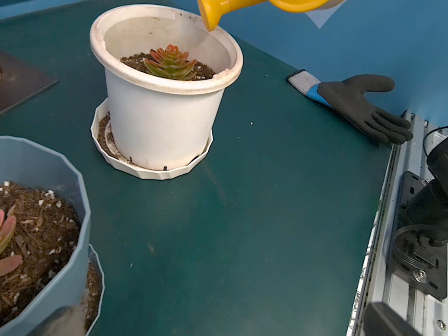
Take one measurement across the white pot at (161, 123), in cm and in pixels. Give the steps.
Actual span ≈ 18.5 cm
Edge pixels: (155, 5), (193, 157)
Span in pixels = sqrt((193 - 155)^2 + (157 - 5)^2) = 157 px
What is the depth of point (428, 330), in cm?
32.0
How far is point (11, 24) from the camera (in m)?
0.509
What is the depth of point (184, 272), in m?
0.299
